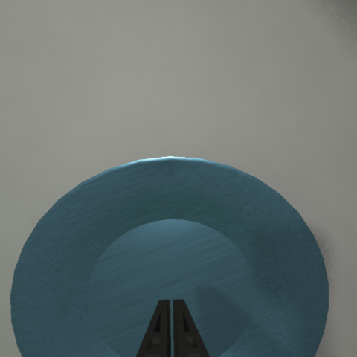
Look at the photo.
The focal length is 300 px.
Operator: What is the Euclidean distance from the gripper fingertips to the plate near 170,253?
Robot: approx 3.3 inches
